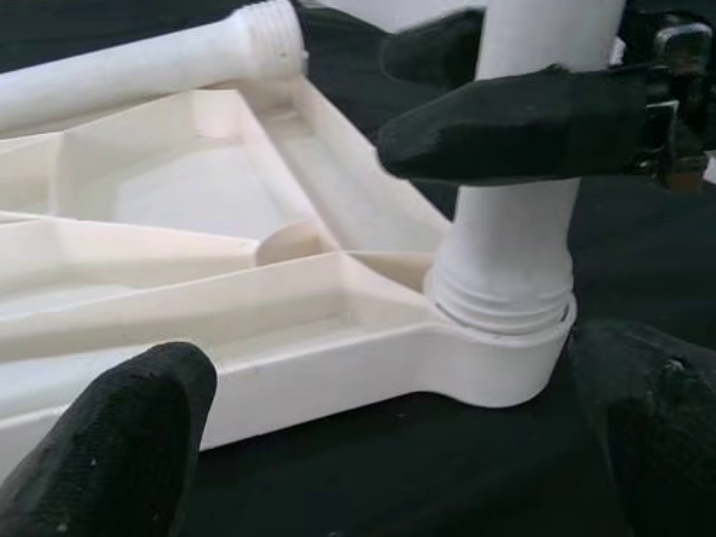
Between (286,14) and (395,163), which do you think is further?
(286,14)

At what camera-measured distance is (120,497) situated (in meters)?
0.065

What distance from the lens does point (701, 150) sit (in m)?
0.147

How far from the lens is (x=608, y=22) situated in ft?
0.484

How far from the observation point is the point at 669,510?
0.230 feet

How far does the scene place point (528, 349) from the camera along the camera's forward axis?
0.656 ft

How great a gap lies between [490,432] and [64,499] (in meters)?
0.170

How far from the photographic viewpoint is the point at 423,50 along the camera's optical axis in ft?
0.702

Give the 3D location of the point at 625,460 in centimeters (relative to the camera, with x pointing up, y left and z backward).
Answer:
(-2.7, -3.8, -8.0)

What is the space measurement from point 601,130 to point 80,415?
127 millimetres

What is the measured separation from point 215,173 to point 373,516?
22.9 cm

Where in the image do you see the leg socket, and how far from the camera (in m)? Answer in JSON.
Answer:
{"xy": [496, 372], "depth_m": 0.206}

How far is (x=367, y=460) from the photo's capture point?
0.193 m

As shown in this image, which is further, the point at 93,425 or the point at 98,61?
the point at 98,61

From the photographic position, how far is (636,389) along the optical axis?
0.256 ft

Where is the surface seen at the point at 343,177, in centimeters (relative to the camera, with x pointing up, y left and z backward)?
(5.5, 0.9, -34.8)

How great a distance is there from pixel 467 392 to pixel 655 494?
0.458 ft

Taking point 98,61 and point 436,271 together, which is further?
point 98,61
